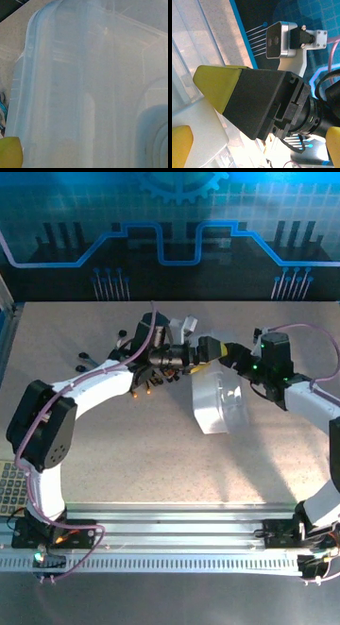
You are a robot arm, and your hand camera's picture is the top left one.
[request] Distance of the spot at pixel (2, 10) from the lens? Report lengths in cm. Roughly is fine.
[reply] Roughly 61 cm.
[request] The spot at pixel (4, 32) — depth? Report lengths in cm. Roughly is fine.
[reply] Maybe 61 cm.
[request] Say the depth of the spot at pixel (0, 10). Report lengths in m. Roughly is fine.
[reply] Estimated at 0.61 m.
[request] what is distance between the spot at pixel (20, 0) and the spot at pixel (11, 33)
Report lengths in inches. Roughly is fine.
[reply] Approximately 3 in.
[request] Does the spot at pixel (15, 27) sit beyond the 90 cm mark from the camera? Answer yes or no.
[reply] no
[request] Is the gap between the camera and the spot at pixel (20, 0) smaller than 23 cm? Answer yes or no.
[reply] no
